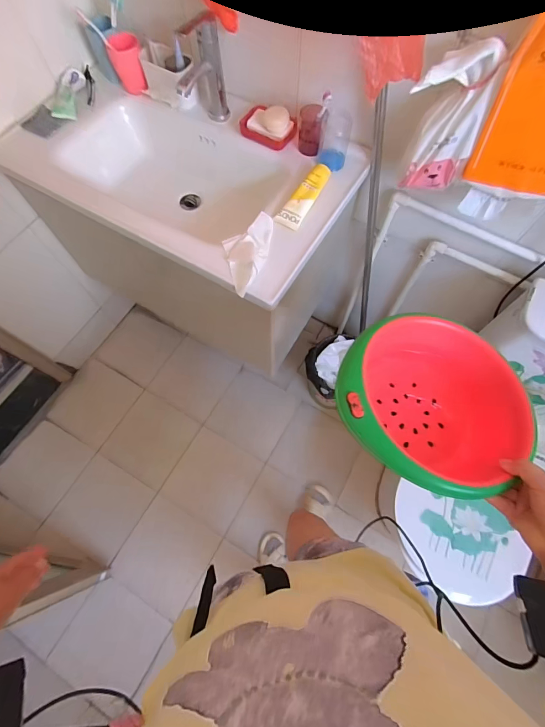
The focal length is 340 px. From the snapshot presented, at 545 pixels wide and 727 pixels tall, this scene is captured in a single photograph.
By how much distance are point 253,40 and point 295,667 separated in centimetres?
105.2

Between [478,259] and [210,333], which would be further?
[210,333]

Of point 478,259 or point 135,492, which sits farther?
point 135,492

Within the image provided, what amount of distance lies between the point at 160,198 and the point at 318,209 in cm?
47.2

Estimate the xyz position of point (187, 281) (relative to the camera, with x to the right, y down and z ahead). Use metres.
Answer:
(-0.365, -0.354, 1.459)

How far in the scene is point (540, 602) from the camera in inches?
14.36

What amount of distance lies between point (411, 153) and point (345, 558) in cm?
75.7

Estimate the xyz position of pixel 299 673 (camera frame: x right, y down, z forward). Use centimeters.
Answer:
(1.8, 20.8, 22.9)

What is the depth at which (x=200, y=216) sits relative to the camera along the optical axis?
937mm

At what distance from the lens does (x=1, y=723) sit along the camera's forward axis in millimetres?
334

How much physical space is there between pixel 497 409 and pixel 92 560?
1383mm

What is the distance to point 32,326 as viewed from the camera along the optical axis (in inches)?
47.23

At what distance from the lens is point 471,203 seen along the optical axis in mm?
706

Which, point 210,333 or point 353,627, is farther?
point 210,333

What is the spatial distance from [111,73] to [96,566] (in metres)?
1.57

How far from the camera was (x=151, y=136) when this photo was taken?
90.0 centimetres

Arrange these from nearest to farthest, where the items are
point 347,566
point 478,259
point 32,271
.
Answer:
point 347,566
point 478,259
point 32,271

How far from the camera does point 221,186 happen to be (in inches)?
36.01

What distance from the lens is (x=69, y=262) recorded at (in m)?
1.18

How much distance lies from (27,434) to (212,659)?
142.5 centimetres

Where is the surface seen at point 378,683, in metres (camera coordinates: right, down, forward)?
(0.068, 0.207, 0.219)

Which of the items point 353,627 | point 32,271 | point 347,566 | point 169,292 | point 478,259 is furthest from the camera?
point 169,292

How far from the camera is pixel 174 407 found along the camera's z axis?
1.44 m
